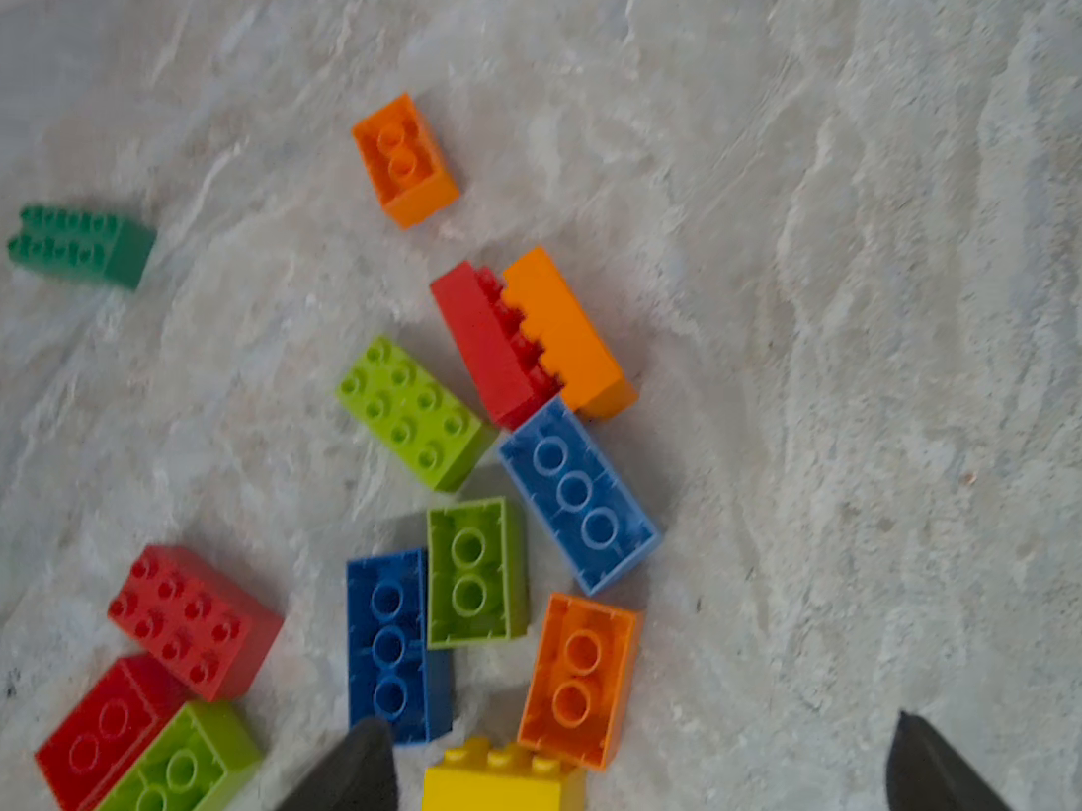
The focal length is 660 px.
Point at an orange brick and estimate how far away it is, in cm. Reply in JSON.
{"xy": [394, 139], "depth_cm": 32.0}
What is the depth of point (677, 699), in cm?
24.3
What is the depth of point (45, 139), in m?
0.404
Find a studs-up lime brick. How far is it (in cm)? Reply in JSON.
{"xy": [394, 398], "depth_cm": 27.8}
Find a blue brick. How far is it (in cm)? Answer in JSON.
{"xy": [605, 534], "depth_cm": 24.8}
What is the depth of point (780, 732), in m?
0.233
